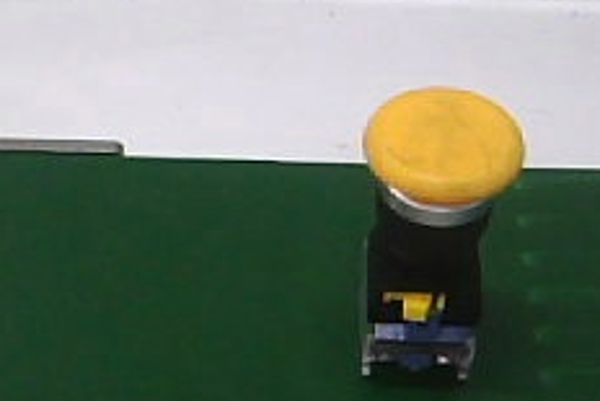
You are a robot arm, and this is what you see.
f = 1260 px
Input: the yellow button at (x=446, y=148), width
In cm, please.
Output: 3.8
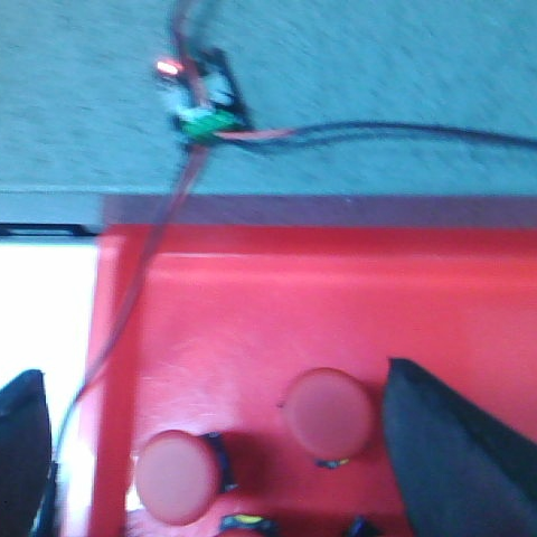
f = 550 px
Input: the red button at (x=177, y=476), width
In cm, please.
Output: 3.5
